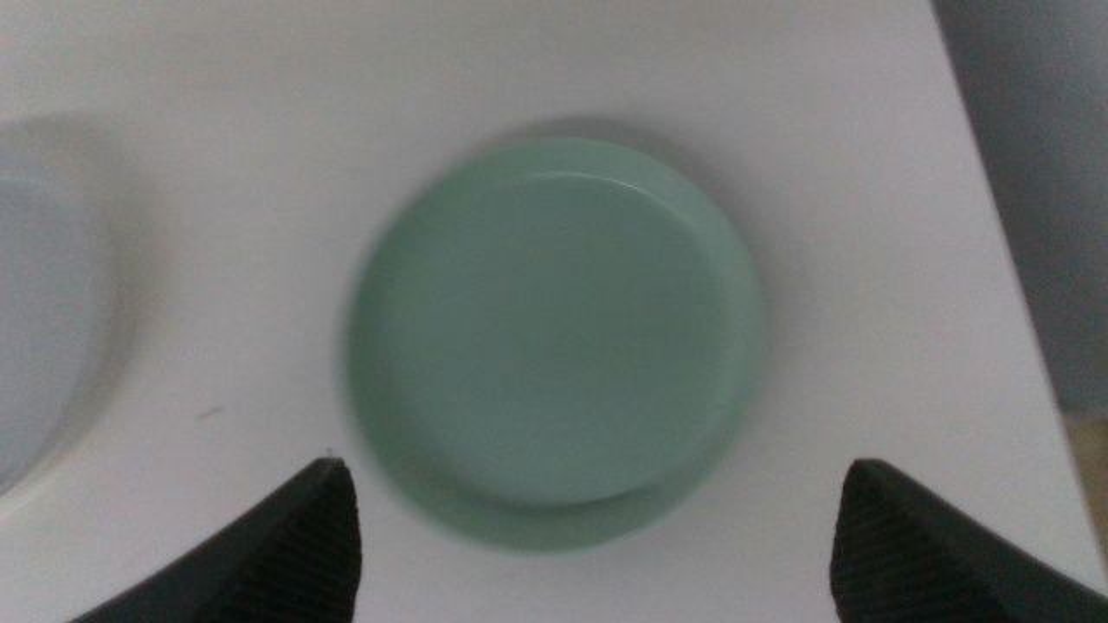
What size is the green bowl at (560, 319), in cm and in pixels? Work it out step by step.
Physical size ≈ 19.2 cm
Opposite edges: (421, 508), (684, 179)
Size in pixels = √((684 - 421)² + (508 - 179)²) = 421 px
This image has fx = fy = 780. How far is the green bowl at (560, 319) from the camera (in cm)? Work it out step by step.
Depth = focal length · physical size / size in pixels = 780 · 19.2 / 421 = 35.6 cm
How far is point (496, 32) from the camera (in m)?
0.421
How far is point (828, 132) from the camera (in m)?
0.381
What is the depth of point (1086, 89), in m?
0.394
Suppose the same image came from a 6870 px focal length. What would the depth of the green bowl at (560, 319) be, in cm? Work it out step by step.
Depth = focal length · physical size / size in pixels = 6870 · 19.2 / 421 = 313.3 cm
